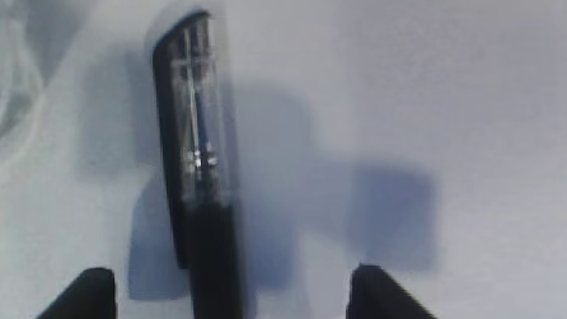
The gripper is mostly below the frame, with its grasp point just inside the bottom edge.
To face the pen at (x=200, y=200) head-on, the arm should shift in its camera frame up.
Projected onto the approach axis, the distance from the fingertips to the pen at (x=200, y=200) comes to 0.9 cm.
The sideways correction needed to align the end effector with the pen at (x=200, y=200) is 0.6 cm to the left.
